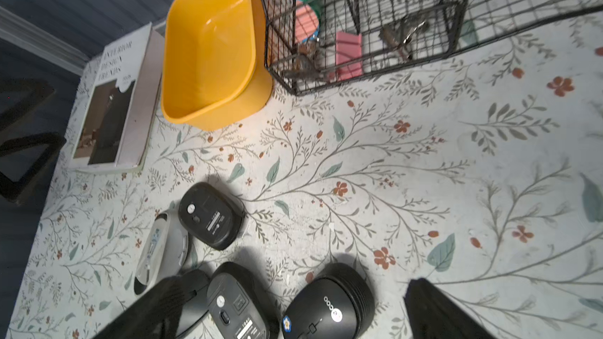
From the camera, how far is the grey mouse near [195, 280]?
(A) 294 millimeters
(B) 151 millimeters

A

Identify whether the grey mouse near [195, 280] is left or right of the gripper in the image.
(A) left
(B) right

A

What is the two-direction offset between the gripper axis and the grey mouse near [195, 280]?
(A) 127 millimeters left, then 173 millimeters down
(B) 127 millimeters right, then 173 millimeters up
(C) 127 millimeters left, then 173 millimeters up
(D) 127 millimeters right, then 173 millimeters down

A

